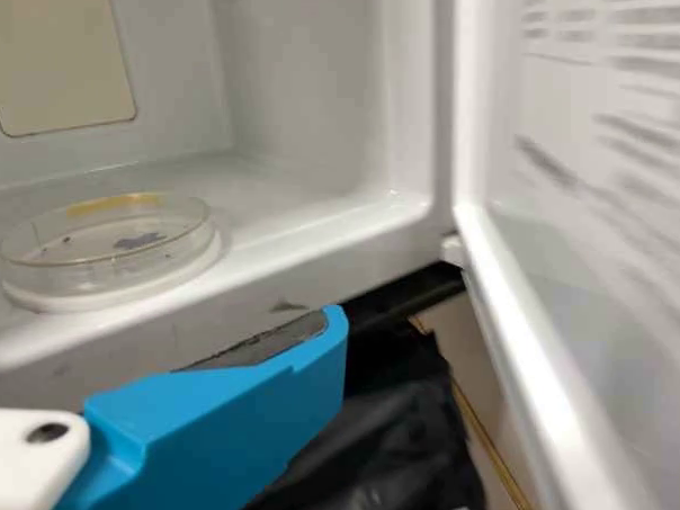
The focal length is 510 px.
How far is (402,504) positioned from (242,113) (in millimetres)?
326

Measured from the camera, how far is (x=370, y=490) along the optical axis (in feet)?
0.78

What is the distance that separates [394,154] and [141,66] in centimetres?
25.3

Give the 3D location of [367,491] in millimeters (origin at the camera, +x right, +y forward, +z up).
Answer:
(13, 237, -109)

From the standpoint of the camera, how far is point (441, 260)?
0.908 ft

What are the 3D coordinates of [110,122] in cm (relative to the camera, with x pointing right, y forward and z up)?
(-18.7, 41.5, 10.9)

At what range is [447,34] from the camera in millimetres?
236

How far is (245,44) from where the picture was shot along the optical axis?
15.50 inches

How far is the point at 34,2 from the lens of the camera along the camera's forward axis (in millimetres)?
361

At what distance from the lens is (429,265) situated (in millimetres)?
277

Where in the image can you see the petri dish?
(109,251)

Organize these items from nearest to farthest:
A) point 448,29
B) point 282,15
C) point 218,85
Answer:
point 448,29
point 282,15
point 218,85

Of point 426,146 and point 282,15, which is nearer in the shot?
point 426,146

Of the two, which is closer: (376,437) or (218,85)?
(376,437)

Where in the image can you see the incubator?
(303, 214)

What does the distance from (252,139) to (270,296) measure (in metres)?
0.23

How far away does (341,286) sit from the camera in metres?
0.26

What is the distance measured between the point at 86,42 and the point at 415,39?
0.905 feet

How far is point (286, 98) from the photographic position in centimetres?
36.4
